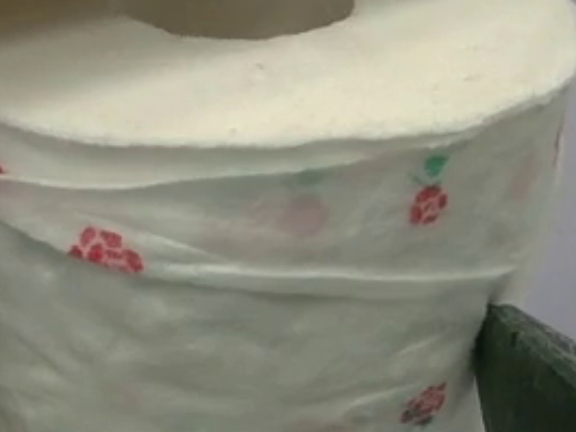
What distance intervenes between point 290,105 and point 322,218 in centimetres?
1.3

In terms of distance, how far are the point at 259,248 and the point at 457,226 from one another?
0.086ft

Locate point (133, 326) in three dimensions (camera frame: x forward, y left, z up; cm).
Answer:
(11.2, 1.9, -1.3)

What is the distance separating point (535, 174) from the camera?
0.412ft

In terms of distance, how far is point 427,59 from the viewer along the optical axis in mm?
120

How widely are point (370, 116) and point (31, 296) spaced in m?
0.05

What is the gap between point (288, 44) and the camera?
12.1 centimetres

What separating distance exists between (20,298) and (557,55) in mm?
75

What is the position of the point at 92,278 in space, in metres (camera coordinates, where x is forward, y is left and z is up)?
(0.110, 0.023, -0.007)

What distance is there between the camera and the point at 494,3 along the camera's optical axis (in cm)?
13.6

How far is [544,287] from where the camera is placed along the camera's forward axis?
568 millimetres

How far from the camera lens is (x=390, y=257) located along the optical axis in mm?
114

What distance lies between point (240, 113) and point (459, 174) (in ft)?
0.09

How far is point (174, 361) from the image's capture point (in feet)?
0.37

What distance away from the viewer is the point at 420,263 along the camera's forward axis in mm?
117

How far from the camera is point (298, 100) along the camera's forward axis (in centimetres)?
10.8

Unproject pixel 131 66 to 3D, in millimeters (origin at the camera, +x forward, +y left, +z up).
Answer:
(115, 19, 18)

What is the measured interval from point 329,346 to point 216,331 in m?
0.01
